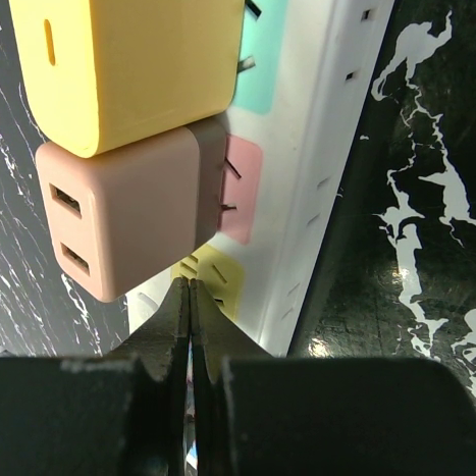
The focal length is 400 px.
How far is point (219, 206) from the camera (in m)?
0.12
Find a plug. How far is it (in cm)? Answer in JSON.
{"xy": [125, 65], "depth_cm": 7.5}
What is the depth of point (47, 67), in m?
0.08
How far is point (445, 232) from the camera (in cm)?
11.0
